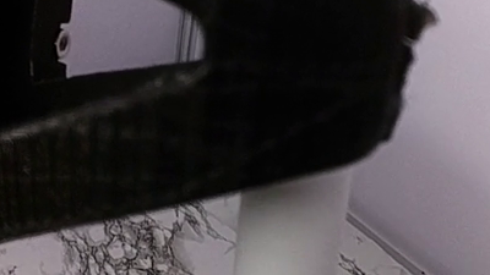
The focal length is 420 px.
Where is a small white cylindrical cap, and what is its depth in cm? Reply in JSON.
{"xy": [292, 221], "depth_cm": 5.9}
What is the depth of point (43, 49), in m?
0.077
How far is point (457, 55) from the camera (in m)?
0.522
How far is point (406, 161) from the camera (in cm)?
61.7
